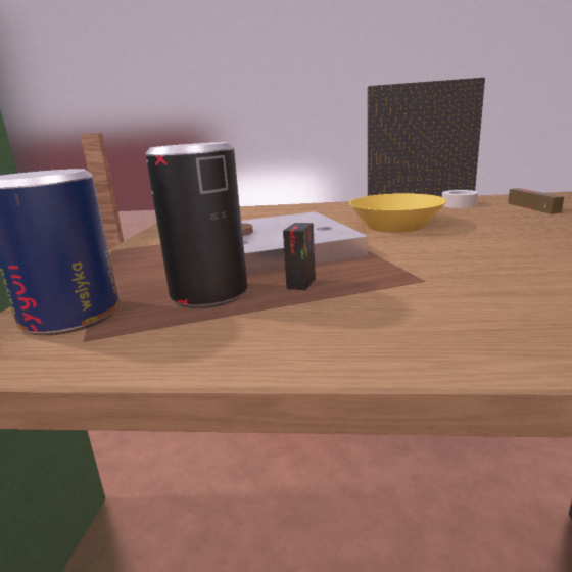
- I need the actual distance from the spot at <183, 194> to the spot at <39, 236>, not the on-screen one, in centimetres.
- ~10 centimetres
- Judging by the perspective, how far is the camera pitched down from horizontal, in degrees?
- ~20 degrees
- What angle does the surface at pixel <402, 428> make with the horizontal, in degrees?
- ~90 degrees
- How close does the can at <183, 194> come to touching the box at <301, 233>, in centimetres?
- ~3 centimetres
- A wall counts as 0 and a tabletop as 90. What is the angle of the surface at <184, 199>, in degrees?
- ~0 degrees
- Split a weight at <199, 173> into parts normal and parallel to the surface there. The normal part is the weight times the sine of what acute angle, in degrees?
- ~0 degrees
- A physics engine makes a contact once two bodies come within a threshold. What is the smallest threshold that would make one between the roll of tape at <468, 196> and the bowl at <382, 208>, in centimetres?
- ~8 centimetres
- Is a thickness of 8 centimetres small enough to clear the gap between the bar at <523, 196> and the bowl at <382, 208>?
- yes
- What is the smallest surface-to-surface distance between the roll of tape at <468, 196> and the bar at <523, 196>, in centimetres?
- ~4 centimetres
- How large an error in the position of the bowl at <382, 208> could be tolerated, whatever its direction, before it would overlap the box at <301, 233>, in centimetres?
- ~16 centimetres
